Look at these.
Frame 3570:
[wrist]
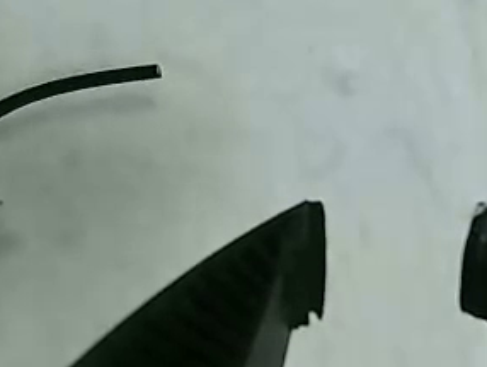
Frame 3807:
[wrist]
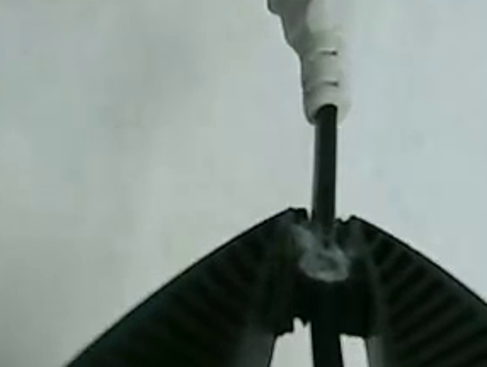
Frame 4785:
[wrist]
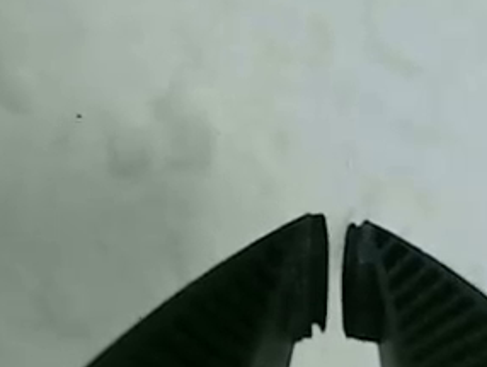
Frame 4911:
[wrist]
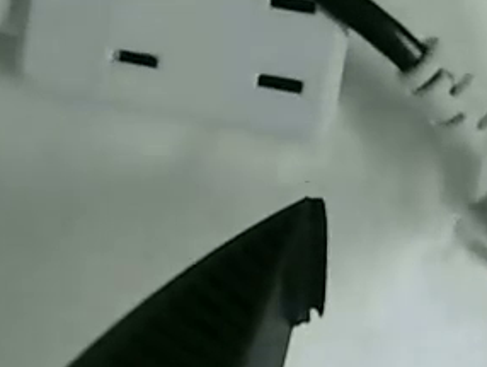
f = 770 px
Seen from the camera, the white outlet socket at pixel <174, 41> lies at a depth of 0.13 metres.
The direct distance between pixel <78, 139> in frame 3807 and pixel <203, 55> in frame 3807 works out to 0.05 metres.
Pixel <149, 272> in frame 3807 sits 0.26 metres from the camera.
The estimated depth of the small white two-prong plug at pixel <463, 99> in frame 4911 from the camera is 0.13 metres.
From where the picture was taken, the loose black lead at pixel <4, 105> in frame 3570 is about 0.24 metres away.
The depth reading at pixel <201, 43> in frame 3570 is 0.23 metres.
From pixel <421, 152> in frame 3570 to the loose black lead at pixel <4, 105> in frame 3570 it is 0.12 metres.
